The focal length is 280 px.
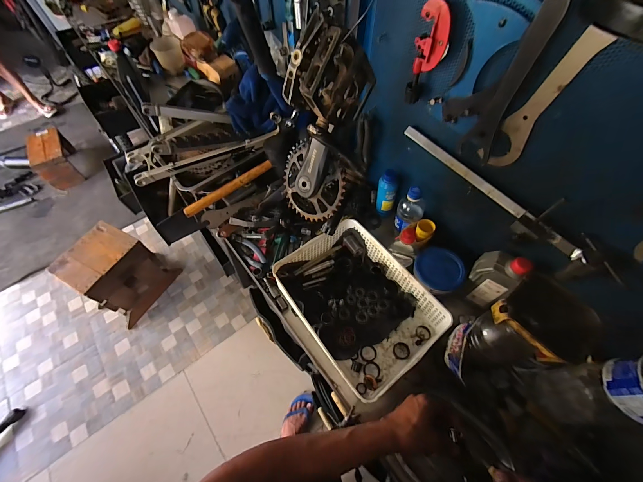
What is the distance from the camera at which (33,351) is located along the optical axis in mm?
1419

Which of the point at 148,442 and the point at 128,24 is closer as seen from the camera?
the point at 148,442

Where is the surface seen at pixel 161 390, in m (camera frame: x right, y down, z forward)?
(-0.754, 0.704, 1.326)

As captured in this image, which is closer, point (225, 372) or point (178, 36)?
point (178, 36)

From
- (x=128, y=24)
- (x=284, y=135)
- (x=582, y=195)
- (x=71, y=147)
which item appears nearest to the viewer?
(x=582, y=195)

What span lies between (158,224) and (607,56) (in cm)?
112.5

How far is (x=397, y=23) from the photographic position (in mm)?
504

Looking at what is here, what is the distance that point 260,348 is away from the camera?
138.6cm

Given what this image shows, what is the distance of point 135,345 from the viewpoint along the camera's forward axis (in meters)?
1.441

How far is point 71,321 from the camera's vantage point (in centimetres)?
148.7

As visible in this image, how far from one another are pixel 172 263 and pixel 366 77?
167.2 cm

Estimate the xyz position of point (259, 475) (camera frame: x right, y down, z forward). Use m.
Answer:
(-0.076, 0.287, 0.345)

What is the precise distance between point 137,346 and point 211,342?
376 mm

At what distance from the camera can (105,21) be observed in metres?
1.443

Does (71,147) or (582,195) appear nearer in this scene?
(582,195)

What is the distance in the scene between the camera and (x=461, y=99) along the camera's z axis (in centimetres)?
46.7

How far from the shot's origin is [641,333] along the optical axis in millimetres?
423

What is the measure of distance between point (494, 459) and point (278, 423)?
96.5cm

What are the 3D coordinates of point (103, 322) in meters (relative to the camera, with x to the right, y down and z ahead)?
(-1.150, 0.432, 1.490)

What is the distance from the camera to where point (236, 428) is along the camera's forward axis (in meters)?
1.219

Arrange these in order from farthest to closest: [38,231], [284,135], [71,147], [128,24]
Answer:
[71,147]
[38,231]
[128,24]
[284,135]

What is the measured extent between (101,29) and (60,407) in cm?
180.8

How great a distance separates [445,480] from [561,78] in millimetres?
647
